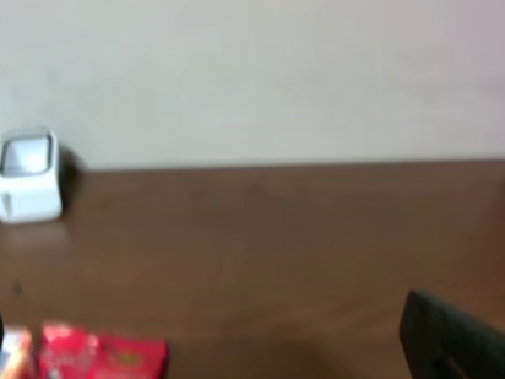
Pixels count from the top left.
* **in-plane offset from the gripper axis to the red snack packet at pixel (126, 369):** left 5.7 cm and down 20.2 cm
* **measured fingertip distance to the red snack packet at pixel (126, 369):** 26.3 cm
